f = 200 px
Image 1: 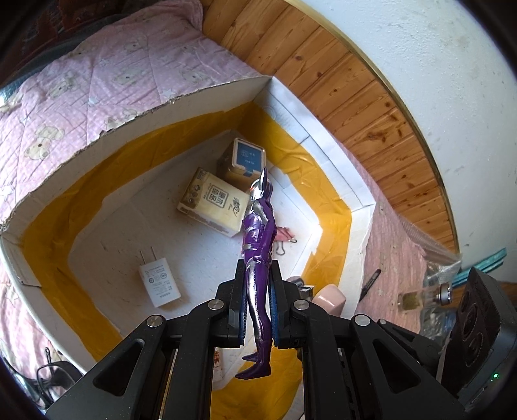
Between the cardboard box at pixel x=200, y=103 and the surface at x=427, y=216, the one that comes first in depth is the cardboard box at pixel x=200, y=103.
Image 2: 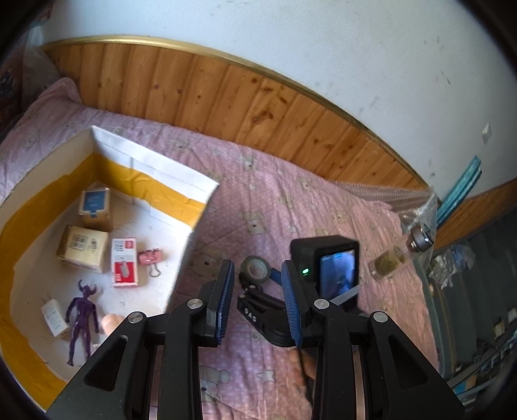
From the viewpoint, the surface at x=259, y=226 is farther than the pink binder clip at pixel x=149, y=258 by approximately 138mm.
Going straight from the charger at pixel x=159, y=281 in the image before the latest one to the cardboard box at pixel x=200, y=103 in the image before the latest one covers 164mm.
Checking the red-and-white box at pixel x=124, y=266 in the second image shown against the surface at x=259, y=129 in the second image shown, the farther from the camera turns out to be the surface at x=259, y=129 in the second image shown.
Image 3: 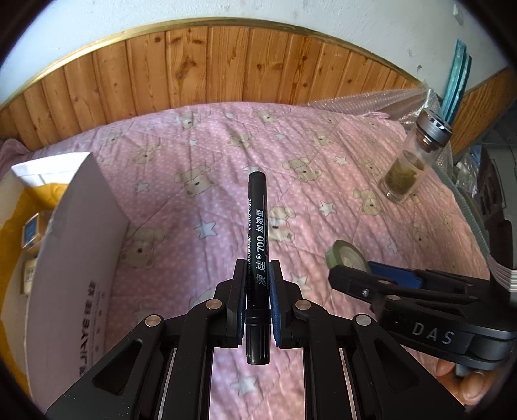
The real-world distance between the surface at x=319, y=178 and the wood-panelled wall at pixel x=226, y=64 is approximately 330mm.
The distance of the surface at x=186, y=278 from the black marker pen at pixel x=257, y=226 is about 123mm.
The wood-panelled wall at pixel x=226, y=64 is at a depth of 358mm.
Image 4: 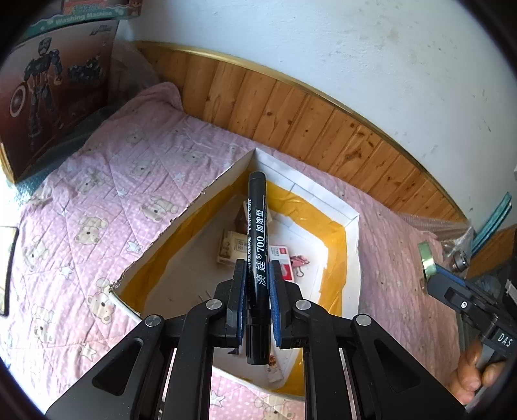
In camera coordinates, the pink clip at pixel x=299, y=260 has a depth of 352mm.
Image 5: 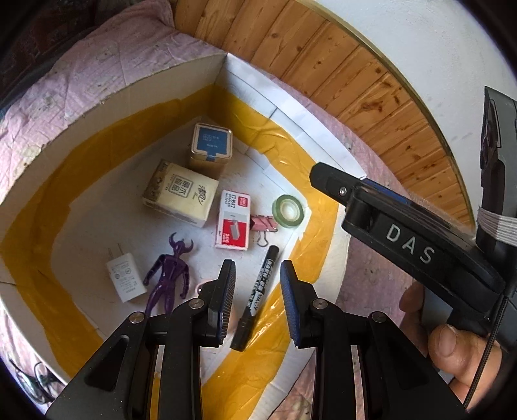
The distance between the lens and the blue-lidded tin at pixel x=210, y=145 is 207mm.
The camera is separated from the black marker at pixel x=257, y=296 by 203mm.
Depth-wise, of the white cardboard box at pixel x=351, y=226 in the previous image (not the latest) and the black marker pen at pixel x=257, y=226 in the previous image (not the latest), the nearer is the black marker pen.
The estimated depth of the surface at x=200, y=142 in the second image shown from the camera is 469mm.
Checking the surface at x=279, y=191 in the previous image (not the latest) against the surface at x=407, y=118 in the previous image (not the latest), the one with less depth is the surface at x=279, y=191 in the previous image (not the latest).
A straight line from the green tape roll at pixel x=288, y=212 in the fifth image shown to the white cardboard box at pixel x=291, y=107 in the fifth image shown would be 144mm long.
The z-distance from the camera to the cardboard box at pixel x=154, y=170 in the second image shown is 232mm.
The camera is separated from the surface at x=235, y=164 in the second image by 475mm.
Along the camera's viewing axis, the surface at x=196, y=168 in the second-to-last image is 425mm out.
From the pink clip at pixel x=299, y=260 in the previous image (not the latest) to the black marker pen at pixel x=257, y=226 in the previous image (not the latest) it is 247mm.
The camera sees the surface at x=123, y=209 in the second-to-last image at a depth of 293mm.
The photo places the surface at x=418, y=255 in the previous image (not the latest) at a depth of 552mm.
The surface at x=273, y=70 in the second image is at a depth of 388mm.
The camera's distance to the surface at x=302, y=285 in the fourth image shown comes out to 328mm.
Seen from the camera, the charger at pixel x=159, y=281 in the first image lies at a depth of 162mm.
